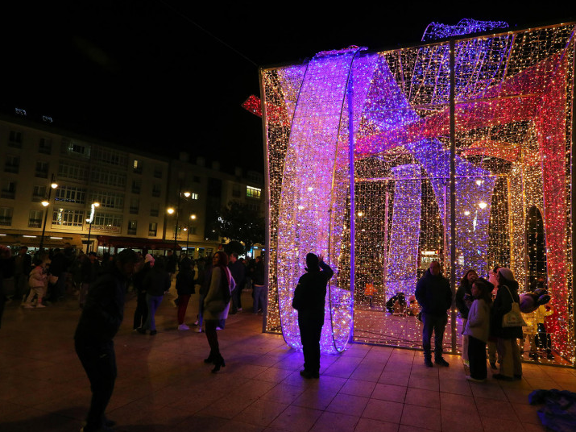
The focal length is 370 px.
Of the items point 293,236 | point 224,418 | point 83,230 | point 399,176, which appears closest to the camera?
point 224,418

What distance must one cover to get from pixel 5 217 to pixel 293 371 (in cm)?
3521

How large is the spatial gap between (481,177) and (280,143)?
5917mm

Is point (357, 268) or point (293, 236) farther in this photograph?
point (357, 268)

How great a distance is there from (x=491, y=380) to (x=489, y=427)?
1.80 m

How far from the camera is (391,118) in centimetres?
872

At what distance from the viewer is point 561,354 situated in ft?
19.5

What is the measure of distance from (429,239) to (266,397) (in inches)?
395

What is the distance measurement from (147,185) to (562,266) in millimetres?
41062

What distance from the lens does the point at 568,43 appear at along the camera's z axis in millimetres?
5762

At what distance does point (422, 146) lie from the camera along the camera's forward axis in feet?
30.6

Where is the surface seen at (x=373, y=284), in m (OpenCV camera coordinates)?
(2.79, 2.21, 11.73)

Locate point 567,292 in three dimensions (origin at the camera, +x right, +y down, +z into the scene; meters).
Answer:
(4.68, 1.27, 5.83)

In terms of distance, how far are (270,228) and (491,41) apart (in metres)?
5.31

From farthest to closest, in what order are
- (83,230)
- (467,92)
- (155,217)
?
(155,217) > (83,230) > (467,92)

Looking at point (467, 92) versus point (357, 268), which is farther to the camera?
point (357, 268)

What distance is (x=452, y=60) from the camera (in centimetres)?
649

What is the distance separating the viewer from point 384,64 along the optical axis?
22.7 feet

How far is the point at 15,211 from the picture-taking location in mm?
32140

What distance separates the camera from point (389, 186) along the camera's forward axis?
11374 millimetres

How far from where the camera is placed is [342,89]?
639cm

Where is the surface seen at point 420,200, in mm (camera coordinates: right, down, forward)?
(3819, -453, 10242)
